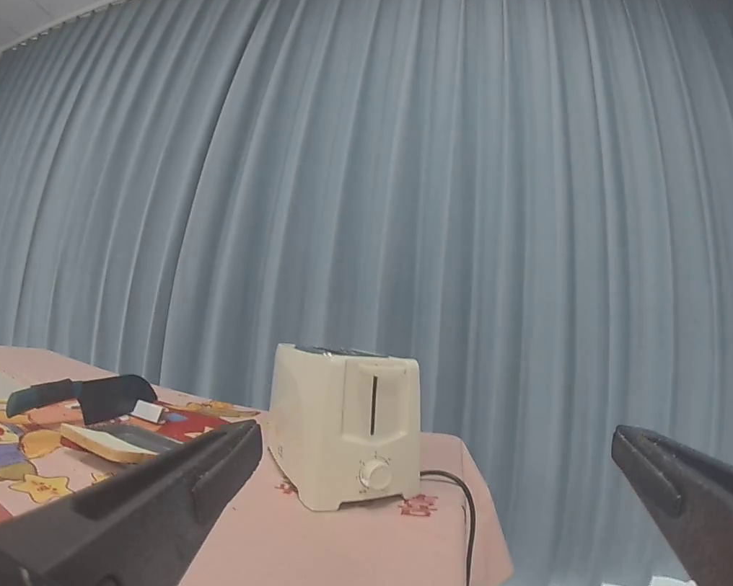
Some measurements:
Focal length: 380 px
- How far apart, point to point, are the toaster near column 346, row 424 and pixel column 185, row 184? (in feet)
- Approx. 4.8 feet.
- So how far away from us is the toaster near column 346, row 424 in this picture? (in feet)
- Approx. 1.3 feet.
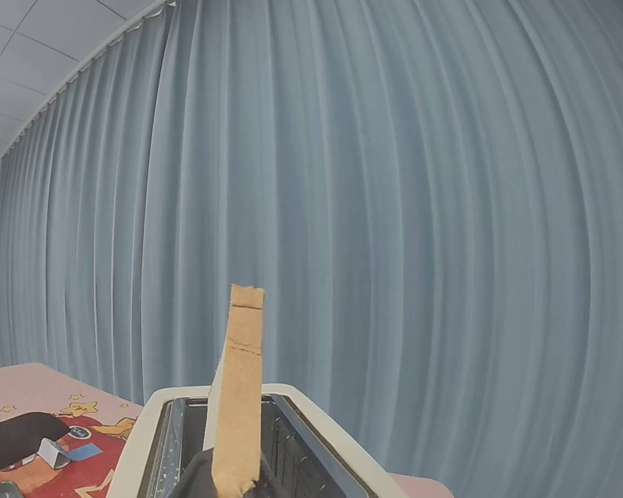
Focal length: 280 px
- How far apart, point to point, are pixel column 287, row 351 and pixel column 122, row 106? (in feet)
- Approx. 5.2 feet.
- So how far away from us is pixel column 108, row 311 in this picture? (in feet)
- Approx. 3.9 feet.
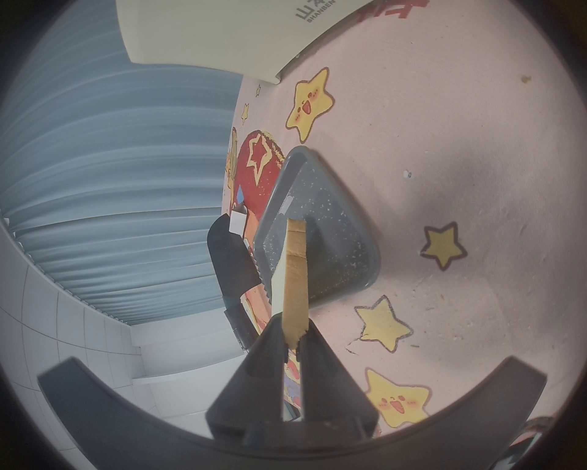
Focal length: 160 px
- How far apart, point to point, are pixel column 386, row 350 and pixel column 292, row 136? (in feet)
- Approx. 0.6 feet.
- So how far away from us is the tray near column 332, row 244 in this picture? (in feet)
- Approx. 0.3 feet.
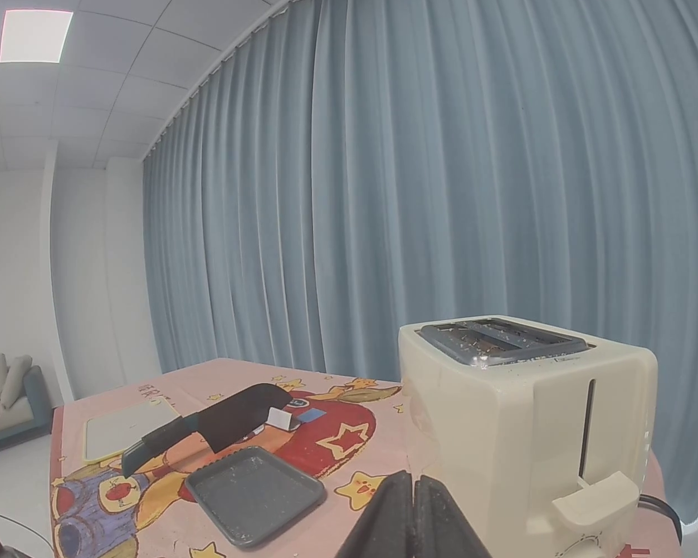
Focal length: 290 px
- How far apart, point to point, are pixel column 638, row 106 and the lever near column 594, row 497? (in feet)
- Approx. 3.7 feet.
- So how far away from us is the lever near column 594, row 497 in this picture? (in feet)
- Approx. 0.3 feet.
